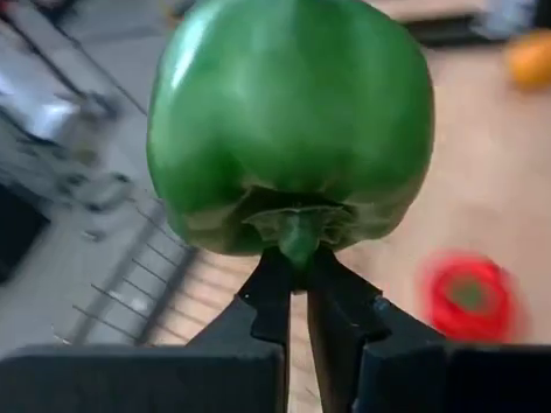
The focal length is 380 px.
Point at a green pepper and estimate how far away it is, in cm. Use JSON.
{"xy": [291, 120], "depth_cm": 8.1}
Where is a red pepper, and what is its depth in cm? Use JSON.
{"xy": [471, 300], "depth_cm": 29.9}
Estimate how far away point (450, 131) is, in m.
0.489
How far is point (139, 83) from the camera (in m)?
2.939
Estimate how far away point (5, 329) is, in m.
1.926
